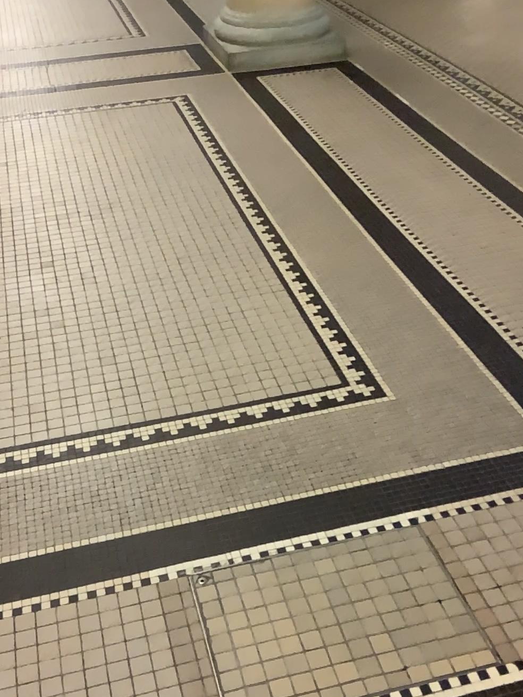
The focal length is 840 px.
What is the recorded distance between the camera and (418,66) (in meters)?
5.07

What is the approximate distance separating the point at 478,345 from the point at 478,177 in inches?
51.7

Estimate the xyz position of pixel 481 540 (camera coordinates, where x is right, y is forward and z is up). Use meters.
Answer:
(0.50, 1.91, -0.44)

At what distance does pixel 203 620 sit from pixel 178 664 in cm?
12

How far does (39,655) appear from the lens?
66.1 inches

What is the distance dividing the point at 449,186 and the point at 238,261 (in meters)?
1.07

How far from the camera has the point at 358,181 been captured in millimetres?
3644

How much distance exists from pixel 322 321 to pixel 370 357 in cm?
24

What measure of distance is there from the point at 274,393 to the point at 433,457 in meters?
0.50

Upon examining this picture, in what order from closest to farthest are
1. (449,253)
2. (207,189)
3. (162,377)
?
1. (162,377)
2. (449,253)
3. (207,189)

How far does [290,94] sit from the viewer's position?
4.69 metres

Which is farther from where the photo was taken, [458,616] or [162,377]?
[162,377]

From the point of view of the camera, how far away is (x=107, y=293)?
2.92m

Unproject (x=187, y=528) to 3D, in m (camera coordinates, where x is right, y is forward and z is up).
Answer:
(-0.18, 1.97, -0.43)

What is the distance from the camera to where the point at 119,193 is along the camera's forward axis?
363 centimetres

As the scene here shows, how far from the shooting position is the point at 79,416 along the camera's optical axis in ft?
7.71

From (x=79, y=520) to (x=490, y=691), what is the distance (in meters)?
1.00

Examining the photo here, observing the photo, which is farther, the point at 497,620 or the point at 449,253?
the point at 449,253

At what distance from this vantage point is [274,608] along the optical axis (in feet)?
5.81

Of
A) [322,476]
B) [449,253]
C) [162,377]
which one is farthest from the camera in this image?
[449,253]

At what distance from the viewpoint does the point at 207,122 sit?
14.2ft

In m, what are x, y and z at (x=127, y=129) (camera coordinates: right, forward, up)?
(-0.67, 4.29, 1.09)

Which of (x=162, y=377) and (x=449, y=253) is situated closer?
(x=162, y=377)
